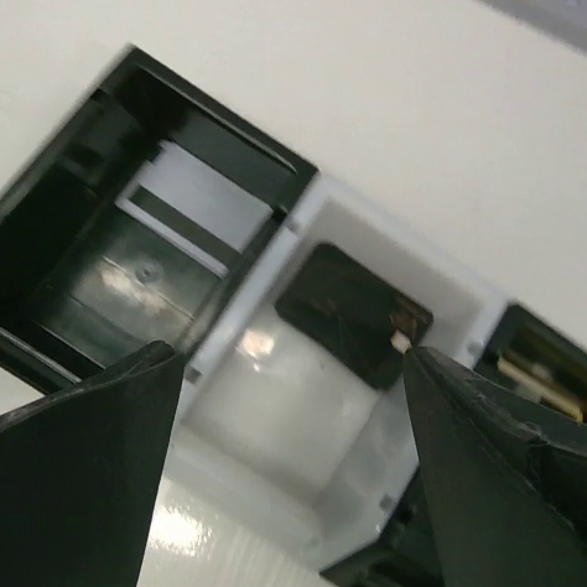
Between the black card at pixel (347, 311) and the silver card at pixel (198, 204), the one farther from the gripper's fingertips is the silver card.
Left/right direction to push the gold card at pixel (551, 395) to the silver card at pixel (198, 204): left.
